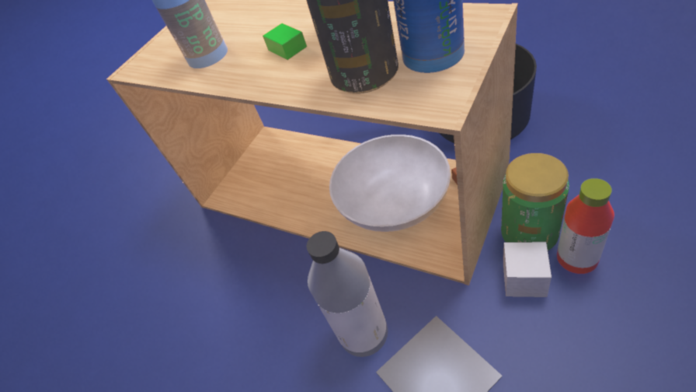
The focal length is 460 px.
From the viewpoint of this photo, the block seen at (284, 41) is 53.4 centimeters away.
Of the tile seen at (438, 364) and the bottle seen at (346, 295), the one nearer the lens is the bottle.
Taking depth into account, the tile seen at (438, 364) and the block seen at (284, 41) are 42.0 centimeters apart.
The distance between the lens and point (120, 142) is 101.0 centimeters.
